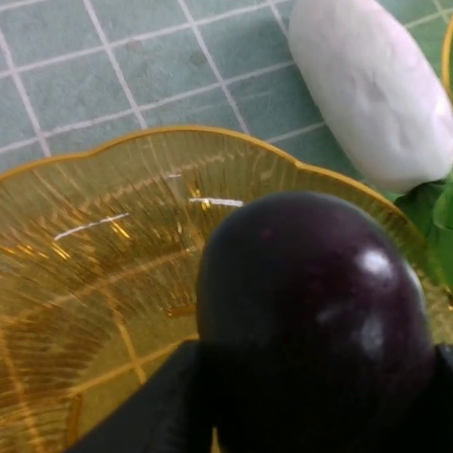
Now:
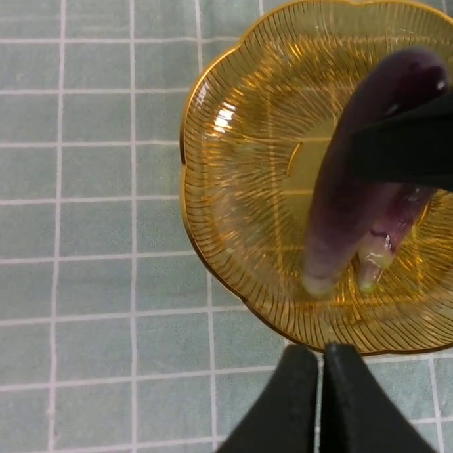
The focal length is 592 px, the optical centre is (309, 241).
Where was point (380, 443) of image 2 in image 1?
on the gripper
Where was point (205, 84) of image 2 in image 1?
out of view
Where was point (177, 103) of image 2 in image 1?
out of view
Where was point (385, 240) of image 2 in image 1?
out of view
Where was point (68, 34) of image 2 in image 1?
out of view
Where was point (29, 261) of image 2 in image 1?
out of view
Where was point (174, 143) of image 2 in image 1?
out of view
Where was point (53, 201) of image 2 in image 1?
out of view
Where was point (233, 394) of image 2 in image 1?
out of view
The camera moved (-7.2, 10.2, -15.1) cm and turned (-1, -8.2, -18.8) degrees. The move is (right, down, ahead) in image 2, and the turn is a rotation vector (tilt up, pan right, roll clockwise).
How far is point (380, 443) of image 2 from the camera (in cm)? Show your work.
Match in image 1: it moves with the camera, so can't triangulate
Estimated depth ~ 7.9 cm
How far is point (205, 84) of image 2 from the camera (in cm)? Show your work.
Match in image 1: out of view, so can't triangulate
Estimated depth ~ 38.2 cm
